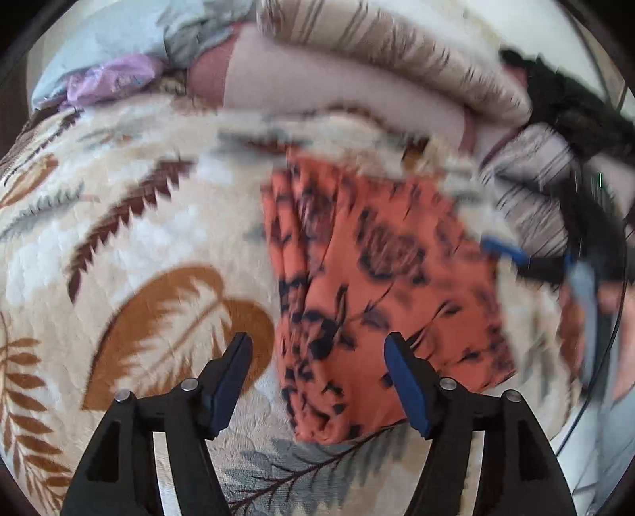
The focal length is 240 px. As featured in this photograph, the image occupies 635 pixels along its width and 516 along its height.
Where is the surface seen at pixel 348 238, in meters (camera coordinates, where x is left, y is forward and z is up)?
(-0.026, 0.194, 0.028)

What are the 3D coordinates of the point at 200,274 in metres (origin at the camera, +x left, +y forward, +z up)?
(0.093, 0.180, -0.001)

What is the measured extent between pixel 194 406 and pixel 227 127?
400 mm

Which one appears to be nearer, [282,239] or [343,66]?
[282,239]

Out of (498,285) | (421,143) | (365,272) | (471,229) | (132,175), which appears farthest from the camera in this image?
(421,143)

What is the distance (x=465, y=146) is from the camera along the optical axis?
53.9 cm

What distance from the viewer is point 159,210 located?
204mm

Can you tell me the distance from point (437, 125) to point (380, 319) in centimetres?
59.0

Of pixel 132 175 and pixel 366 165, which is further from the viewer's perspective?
pixel 366 165

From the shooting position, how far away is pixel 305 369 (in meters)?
0.133

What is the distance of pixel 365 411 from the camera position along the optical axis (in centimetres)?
12.1

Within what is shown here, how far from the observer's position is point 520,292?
319 millimetres

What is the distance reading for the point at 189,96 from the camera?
340 millimetres

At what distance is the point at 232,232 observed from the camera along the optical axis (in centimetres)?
21.4

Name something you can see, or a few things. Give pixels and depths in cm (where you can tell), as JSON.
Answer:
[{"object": "lilac garment", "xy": [111, 77]}, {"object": "striped bolster", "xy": [397, 52]}, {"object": "leaf-print blanket", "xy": [131, 246], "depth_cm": 17.5}]

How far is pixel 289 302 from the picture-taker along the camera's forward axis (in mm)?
164

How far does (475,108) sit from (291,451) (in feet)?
2.699

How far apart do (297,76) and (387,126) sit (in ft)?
0.715
